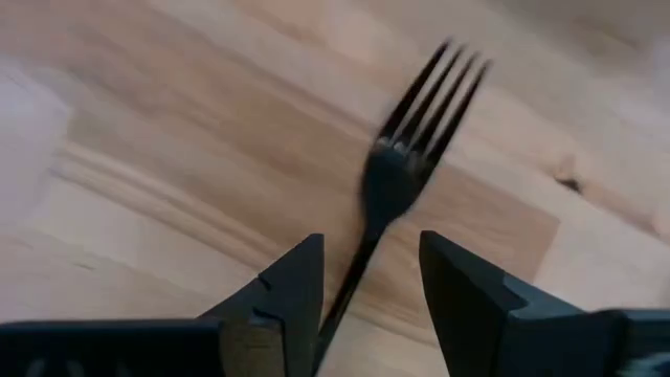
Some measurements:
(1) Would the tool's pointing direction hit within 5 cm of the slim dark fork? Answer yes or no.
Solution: yes
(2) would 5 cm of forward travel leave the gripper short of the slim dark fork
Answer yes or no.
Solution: no
